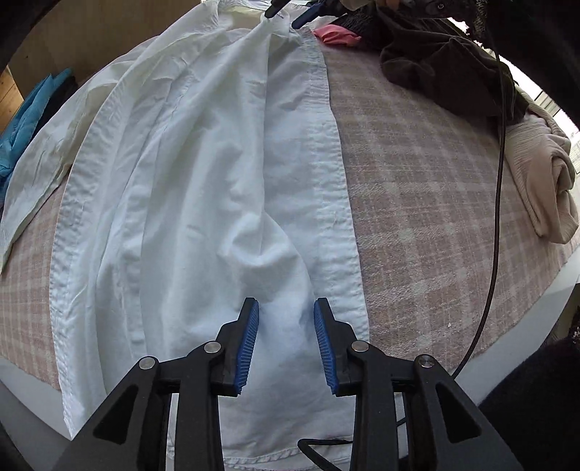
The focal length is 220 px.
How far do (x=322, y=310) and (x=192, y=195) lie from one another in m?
0.104

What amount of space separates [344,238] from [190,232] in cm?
9.6

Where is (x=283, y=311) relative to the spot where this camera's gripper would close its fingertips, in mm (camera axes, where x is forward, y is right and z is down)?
(-11, -2, 2)

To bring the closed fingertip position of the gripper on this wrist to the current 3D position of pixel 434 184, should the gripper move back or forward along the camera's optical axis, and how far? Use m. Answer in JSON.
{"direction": "forward", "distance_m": 0.026}

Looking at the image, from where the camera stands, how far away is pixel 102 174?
0.133m

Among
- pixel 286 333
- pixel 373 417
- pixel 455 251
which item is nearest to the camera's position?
pixel 373 417

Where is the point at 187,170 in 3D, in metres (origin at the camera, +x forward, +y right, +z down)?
(0.138, -0.070, -0.052)

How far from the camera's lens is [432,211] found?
0.149m

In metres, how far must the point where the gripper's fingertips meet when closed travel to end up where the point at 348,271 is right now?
0.042

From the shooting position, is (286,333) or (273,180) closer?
(286,333)

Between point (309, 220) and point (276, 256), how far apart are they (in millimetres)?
36

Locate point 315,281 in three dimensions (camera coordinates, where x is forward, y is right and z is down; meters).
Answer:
(0.132, 0.017, 0.022)

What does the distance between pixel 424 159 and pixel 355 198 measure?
0.091m

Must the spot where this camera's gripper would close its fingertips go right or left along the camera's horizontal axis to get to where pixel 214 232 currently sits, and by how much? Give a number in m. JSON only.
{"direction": "left", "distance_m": 0.043}

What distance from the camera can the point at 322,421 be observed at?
107 millimetres

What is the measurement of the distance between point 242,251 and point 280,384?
0.266ft

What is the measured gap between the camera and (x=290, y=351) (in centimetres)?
11.3

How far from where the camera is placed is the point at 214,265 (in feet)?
0.405

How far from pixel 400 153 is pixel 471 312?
0.148 m

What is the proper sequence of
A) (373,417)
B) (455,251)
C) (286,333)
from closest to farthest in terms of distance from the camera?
(373,417)
(286,333)
(455,251)

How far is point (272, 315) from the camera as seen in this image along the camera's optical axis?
0.120m

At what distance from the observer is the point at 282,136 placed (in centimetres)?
15.9

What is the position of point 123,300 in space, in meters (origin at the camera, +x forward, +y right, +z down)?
(0.111, -0.105, 0.035)

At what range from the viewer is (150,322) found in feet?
0.371

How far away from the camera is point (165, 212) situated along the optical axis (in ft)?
0.423

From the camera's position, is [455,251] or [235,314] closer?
[235,314]
